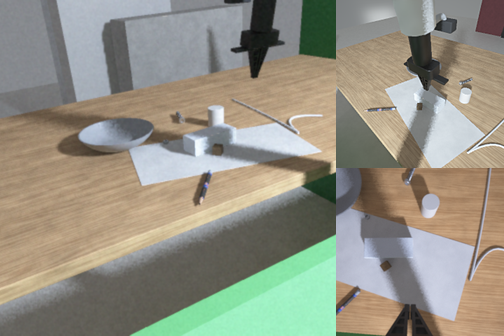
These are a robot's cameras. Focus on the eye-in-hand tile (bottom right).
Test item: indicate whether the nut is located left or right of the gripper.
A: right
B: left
B
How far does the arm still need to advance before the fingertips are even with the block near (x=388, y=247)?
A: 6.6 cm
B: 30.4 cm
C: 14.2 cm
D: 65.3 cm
C
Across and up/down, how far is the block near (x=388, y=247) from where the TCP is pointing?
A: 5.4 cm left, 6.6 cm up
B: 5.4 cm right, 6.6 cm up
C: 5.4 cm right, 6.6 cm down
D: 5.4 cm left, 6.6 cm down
A
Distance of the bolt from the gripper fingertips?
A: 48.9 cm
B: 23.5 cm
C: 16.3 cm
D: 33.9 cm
D
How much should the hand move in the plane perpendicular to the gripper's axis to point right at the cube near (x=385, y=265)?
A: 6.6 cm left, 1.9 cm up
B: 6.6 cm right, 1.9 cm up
A
